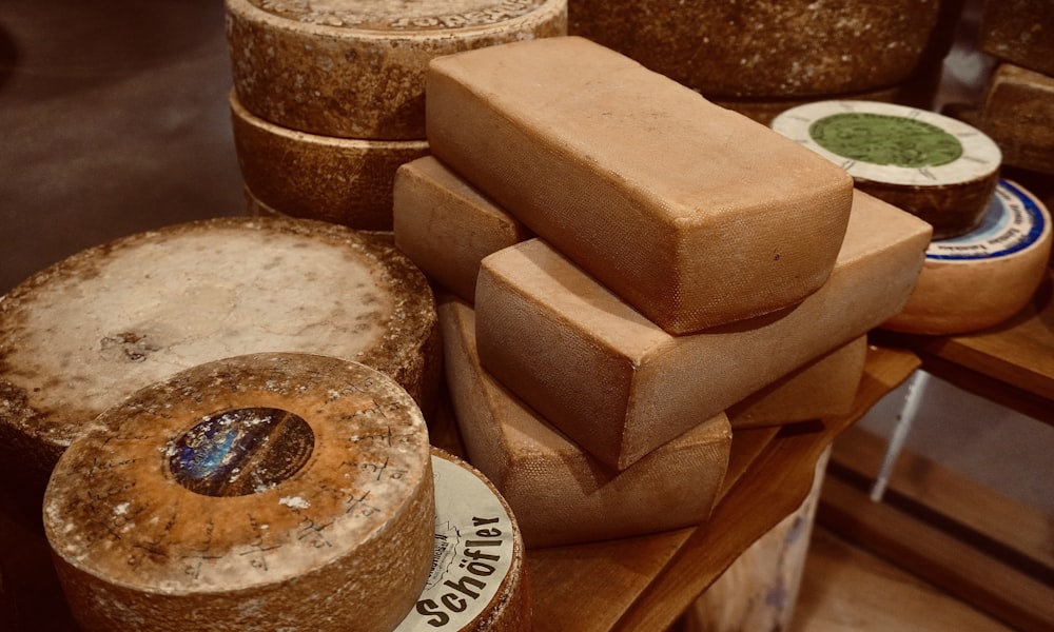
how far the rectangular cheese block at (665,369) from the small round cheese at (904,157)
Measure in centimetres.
46.8 centimeters
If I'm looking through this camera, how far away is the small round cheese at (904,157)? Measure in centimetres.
124.7 centimeters
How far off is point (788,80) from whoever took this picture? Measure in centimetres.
146.6 centimeters
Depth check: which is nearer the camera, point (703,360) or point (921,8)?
Point (703,360)
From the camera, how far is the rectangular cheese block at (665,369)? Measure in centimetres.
90.5 centimeters
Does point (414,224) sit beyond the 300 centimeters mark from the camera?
No
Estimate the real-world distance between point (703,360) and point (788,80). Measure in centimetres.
62.8 centimeters
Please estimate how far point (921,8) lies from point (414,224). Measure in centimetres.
67.7 centimeters
